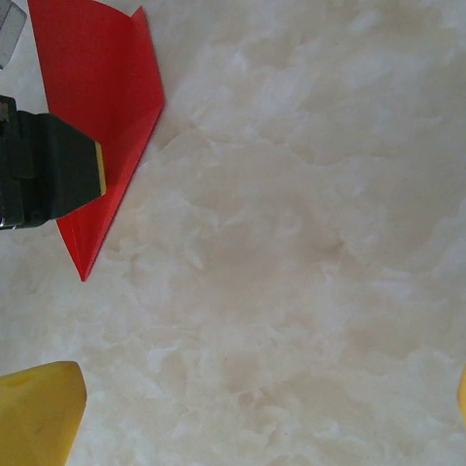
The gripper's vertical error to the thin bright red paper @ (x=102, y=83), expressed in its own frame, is 2.1 in up.
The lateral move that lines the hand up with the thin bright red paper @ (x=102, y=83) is 4.8 in left.
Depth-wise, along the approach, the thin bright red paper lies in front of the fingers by 9.0 in.
